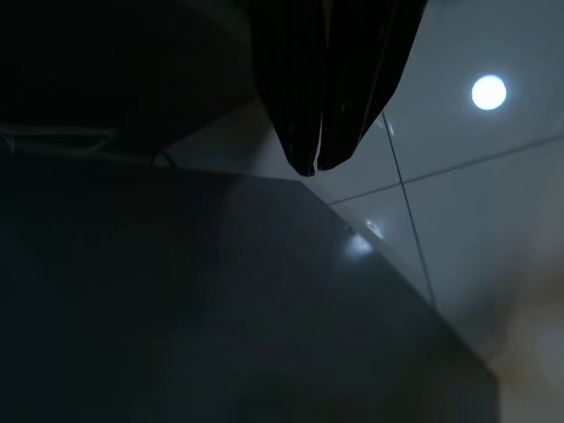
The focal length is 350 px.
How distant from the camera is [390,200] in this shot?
0.725 m

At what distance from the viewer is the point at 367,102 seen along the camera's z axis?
76 mm

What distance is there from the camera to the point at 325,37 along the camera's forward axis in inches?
2.60

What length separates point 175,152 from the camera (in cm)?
100.8

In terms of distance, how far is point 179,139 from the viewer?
0.934 meters

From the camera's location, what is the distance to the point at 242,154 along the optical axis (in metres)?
0.906

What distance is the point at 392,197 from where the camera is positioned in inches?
28.47

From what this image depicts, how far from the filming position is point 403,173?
2.337 ft

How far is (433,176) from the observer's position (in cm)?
68.7
